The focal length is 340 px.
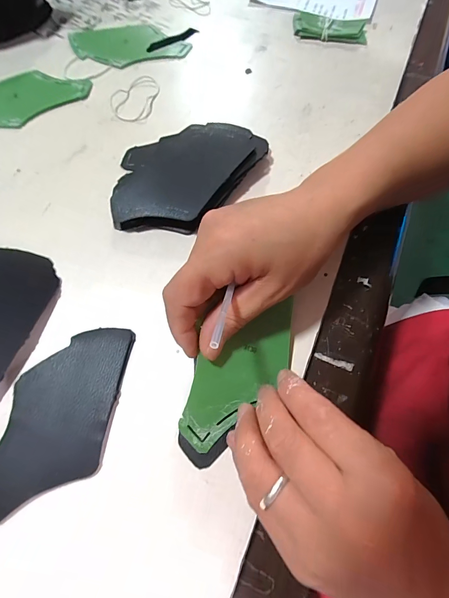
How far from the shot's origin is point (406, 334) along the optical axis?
1.155 ft

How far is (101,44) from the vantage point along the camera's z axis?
370 mm

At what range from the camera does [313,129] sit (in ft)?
1.05

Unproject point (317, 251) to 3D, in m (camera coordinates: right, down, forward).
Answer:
(0.054, -0.028, 0.195)

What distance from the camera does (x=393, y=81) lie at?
34.7 centimetres

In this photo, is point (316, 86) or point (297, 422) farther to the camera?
point (316, 86)

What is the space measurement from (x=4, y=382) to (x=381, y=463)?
23.6 centimetres

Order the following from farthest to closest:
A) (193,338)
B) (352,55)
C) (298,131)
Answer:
1. (352,55)
2. (298,131)
3. (193,338)

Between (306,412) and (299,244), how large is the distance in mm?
91

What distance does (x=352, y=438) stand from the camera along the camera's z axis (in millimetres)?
159

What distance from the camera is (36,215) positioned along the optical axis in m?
0.29

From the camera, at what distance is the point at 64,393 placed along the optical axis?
0.733 ft

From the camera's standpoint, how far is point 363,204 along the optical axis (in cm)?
20.8

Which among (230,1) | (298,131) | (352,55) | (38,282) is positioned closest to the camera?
(38,282)

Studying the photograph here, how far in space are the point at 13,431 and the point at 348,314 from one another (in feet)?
0.80

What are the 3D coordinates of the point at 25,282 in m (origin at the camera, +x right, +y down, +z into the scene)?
(-0.148, -0.012, 0.250)

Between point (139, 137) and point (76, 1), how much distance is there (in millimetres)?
249

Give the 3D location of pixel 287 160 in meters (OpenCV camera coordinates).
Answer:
(0.057, -0.127, 0.307)

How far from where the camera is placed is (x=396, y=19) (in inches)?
15.01

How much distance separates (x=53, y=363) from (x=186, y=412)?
0.330ft

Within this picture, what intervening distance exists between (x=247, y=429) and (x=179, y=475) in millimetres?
57

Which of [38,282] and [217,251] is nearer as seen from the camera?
[217,251]

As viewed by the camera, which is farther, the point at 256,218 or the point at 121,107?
the point at 121,107
